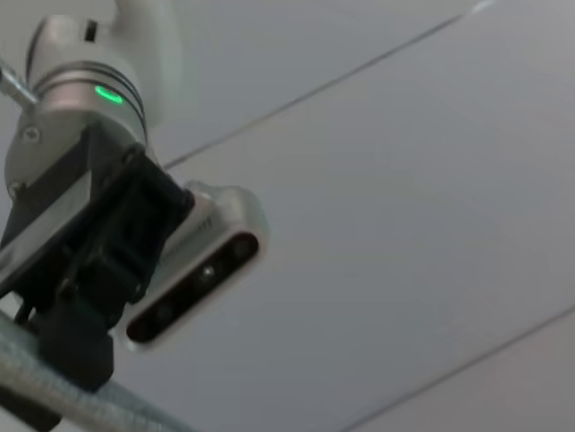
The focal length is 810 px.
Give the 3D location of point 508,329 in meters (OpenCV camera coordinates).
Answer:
(0.250, 0.128, 0.942)

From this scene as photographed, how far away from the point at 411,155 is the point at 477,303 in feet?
0.63

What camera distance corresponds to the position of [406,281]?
89.6 cm

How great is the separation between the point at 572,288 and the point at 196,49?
19.94 inches

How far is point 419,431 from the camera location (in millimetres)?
869

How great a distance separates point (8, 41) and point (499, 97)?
494 millimetres

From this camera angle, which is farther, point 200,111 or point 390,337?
point 390,337

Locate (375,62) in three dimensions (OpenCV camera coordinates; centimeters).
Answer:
(8.8, -15.4, 82.3)

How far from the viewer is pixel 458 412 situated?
87.0 cm

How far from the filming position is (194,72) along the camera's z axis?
0.78 meters

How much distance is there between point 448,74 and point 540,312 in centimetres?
30.0

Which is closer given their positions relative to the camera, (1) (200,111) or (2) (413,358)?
(1) (200,111)

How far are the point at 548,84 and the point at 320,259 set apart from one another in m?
0.30

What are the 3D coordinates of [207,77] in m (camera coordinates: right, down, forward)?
(-0.078, -0.135, 0.788)

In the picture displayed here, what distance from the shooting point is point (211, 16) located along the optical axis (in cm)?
77.4

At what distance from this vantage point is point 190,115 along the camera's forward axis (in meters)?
0.79

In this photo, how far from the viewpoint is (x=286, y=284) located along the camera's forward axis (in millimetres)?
864

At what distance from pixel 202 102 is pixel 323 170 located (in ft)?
0.47

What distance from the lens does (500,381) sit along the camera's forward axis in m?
0.89

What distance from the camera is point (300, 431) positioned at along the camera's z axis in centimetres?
91.3
